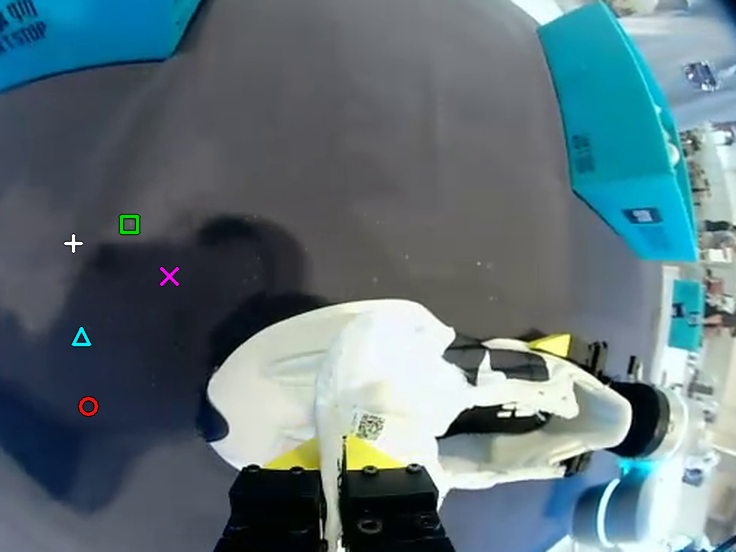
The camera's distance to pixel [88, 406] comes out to 12 cm.
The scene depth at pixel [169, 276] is 15 cm.
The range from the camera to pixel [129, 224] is 14 cm.
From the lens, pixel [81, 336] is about 12 cm away.
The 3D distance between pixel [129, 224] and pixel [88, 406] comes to 11 cm.
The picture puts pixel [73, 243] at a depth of 12 cm.
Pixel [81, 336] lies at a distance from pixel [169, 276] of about 7 cm.
